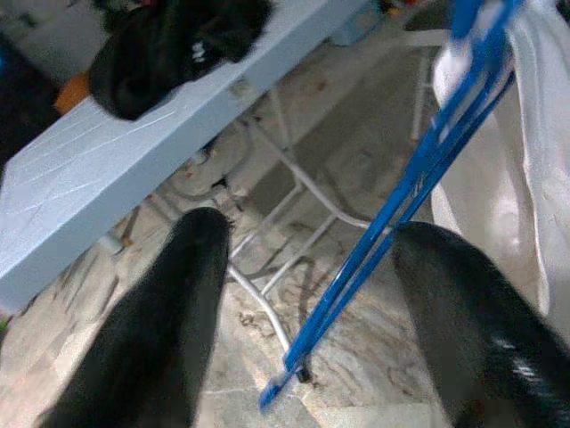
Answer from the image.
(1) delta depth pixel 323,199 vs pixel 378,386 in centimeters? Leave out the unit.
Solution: 23.6
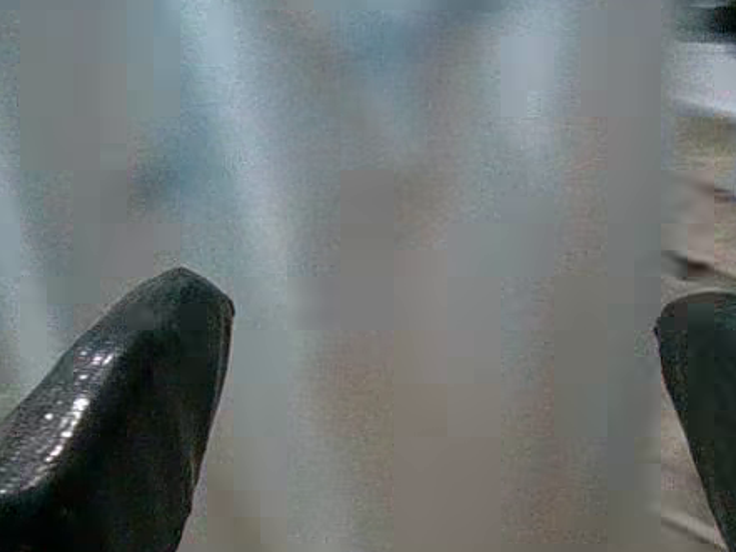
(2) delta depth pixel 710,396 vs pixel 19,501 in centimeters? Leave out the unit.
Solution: 2.8
